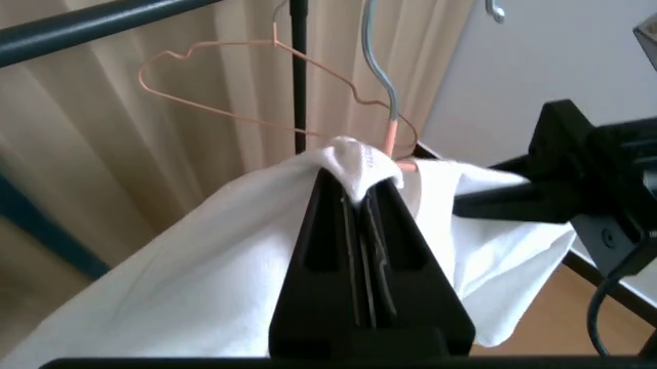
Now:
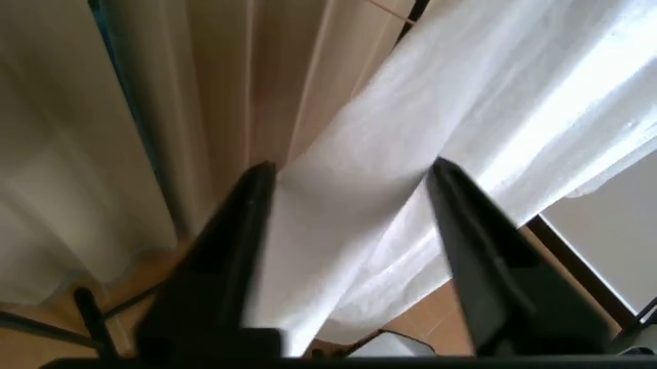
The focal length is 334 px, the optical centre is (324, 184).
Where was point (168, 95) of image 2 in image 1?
[96, 233]
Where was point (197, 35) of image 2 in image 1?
[112, 173]
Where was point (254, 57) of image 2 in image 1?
[182, 171]
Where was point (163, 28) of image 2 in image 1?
[63, 185]
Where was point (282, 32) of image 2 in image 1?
[199, 145]
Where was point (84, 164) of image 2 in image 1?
[35, 309]
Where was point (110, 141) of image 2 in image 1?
[52, 286]
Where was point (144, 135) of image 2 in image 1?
[91, 268]
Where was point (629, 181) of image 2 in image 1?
hidden
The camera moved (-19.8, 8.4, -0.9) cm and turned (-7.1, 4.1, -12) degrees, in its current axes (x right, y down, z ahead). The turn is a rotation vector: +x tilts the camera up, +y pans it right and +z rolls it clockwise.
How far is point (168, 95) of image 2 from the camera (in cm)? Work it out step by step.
Same point in image 1: (96, 233)
Lens distortion: small
With the camera's turn undone = (96, 233) rotated by (7.1, -4.1, 12) degrees = (58, 140)
Parallax in x = 58 - 168 = -110 px
Pixels from centre = 58 - 324 = -266 px
Depth = (focal length · move right - pixels from centre · move ahead) / parallax = (334 · (-19.8) - (-266) · (-0.9)) / (-110) = (-6613.2 - 239.4) / (-110) = -6852.6 / (-110) = 62.3 cm
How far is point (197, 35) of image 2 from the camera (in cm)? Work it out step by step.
Same point in image 1: (112, 173)
Lens distortion: small
With the camera's turn undone = (112, 173) rotated by (7.1, -4.1, 12) degrees = (84, 80)
Parallax in x = 84 - 197 = -113 px
Pixels from centre = 84 - 324 = -240 px
Depth = (focal length · move right - pixels from centre · move ahead) / parallax = (334 · (-19.8) - (-240) · (-0.9)) / (-113) = (-6613.2 - 216) / (-113) = -6829.2 / (-113) = 60.4 cm
